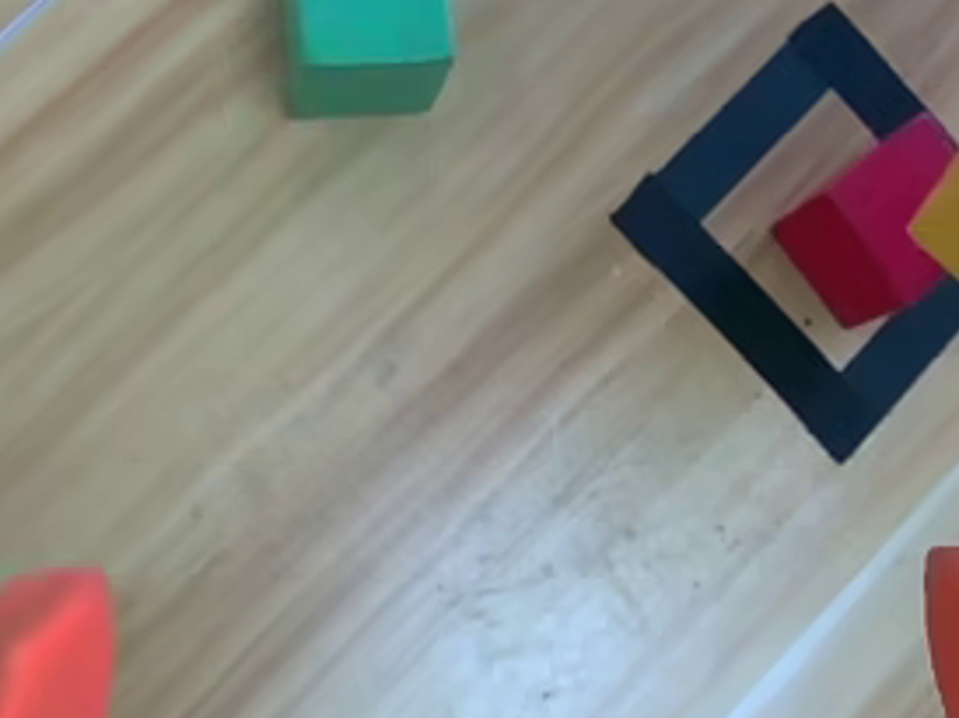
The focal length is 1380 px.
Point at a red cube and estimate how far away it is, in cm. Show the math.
Pixel: (848, 243)
Opposite edges: (847, 168), (936, 285)
Apparent span = sqrt((936 - 847)**2 + (285 - 168)**2) = 147 px
Real span ~ 4.2 cm
Distance from the camera = focal length * real span / apparent span = 1380 * 4.2 / 147 = 39.4 cm
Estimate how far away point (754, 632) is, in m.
0.413
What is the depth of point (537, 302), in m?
0.405
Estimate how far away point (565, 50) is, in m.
0.410
